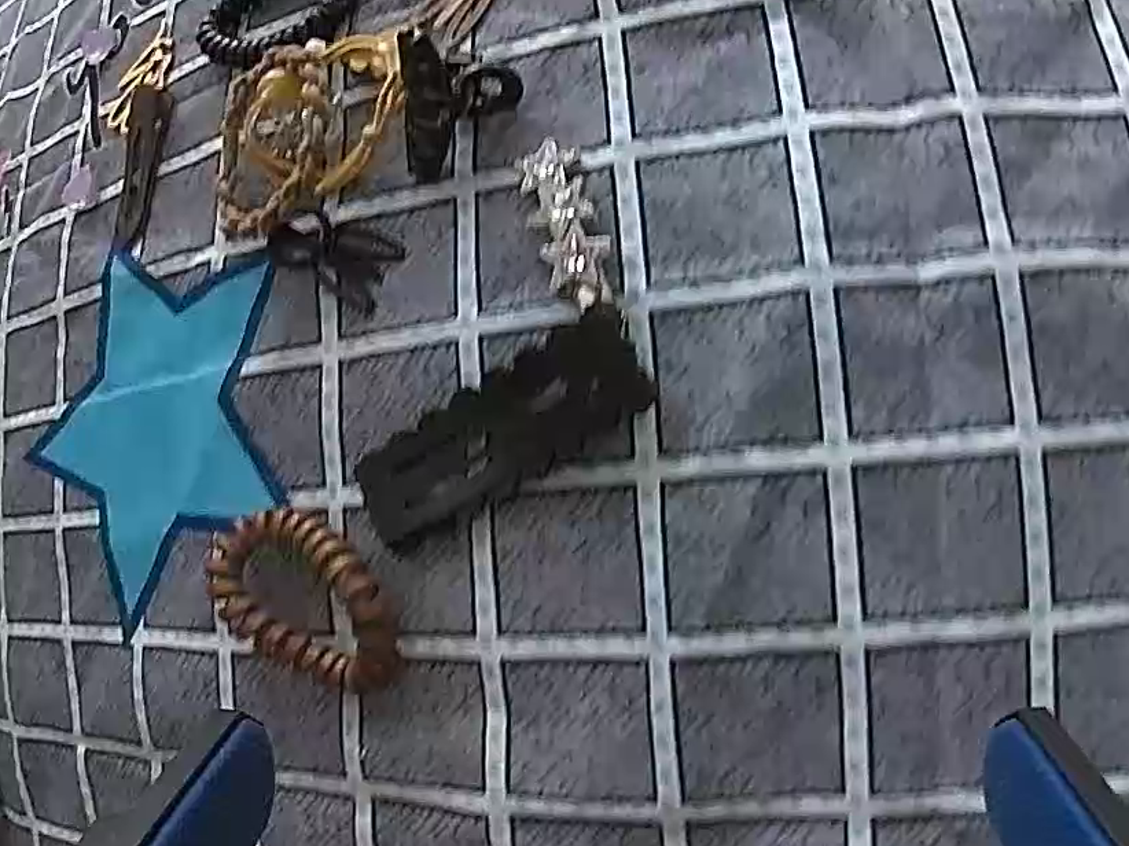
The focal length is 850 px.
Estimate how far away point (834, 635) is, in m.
0.179
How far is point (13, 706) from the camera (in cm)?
26.0
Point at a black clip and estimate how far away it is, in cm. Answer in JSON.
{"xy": [583, 381], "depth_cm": 19.0}
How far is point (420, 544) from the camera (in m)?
0.209
